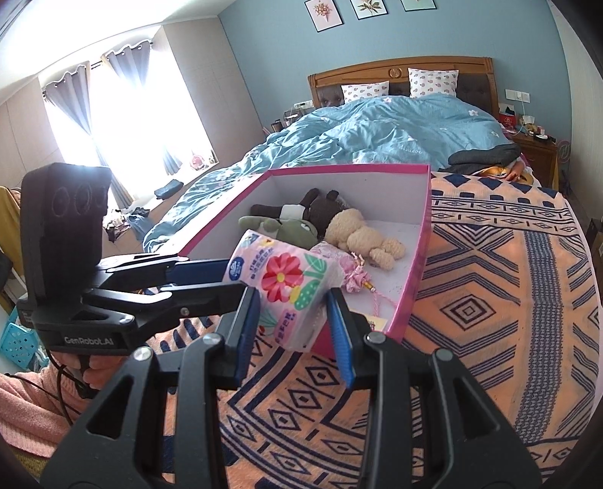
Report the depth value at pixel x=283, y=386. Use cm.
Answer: Estimated at 22.4 cm.
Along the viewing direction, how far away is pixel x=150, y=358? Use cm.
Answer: I'd estimate 6.1 cm.
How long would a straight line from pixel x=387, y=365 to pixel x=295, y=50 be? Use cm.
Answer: Around 270.1 cm.
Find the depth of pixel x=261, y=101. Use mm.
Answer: Close to 2512 mm.
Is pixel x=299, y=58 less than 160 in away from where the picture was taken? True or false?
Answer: True.
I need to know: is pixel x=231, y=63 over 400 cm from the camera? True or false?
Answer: False.
